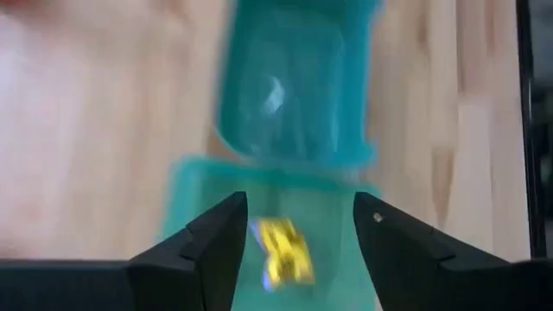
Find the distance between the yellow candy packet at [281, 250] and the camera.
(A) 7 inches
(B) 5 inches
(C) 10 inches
C
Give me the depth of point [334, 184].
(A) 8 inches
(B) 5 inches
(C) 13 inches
C
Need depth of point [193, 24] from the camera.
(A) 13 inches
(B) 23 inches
A
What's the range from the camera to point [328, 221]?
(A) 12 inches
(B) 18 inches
A
